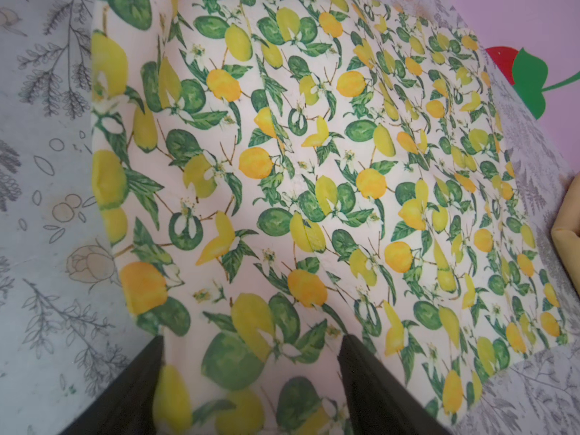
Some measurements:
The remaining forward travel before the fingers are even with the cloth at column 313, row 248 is 6.4 cm.
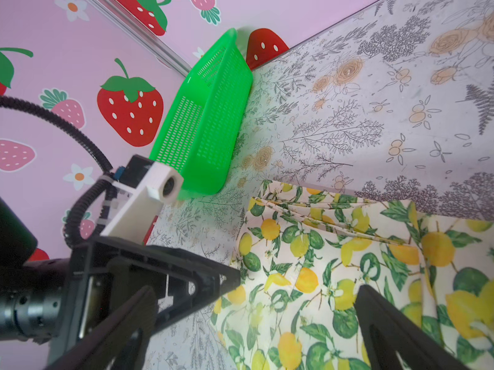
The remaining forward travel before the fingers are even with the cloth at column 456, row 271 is 3.8 cm.
